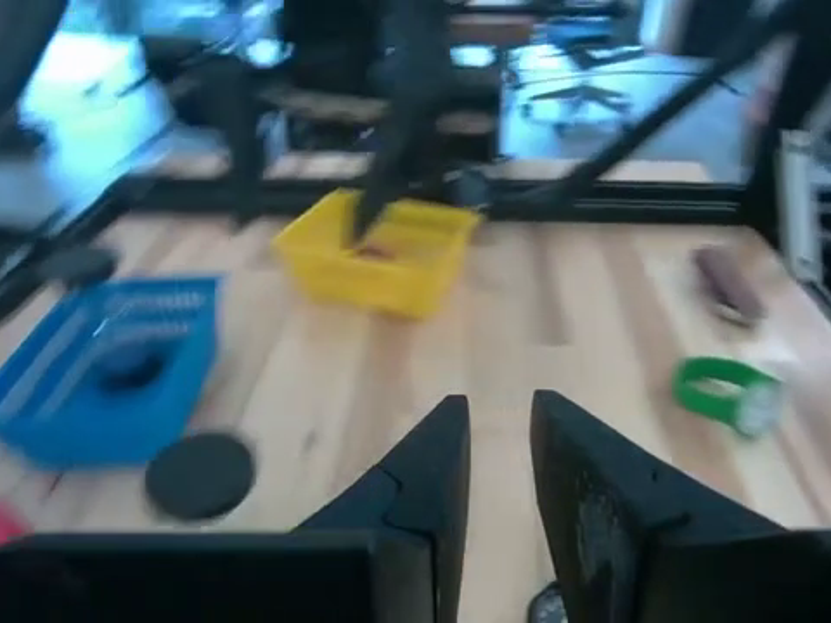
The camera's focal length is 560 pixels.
How should the TCP move vertically in its camera image, up or down, to point straight at the blue tray at (78,421)?
Answer:
Down in the wrist-cam view.
What is the depth value of the blue tray at (78,421)?
Answer:
I'd estimate 12.4 inches.
how far till the fingertips are even with the yellow tray at (399,284)
Answer:
Estimated 13.5 inches.
Do we move right or left to line up with the blue tray at (78,421)?
Answer:
I'm going with left.
Would the gripper have to move left or right to meet the yellow tray at (399,284)?
Answer:
Left.
